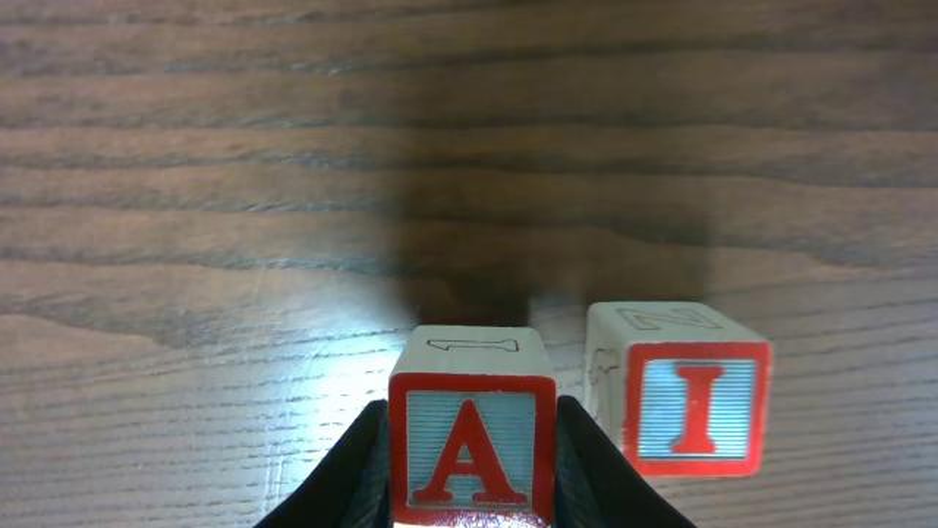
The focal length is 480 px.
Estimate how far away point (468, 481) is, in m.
0.08
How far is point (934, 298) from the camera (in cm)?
12.3
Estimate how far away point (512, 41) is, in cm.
11.3
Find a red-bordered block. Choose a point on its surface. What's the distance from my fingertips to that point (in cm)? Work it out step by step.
Where the fingertips would meet: at (463, 436), depth ≈ 9.5 cm
Red-bordered block: at (695, 382), depth ≈ 9.5 cm
Forward = object depth - fingertip depth = 9.5 - 9.5 = 0.0 cm
Right of the fingertips ≈ 4.7 cm
Down from the fingertips ≈ -1.1 cm
Total distance = √(forward² + right² + down²) = √(0.0² + 4.7² + (-1.1)²) = 4.8 cm
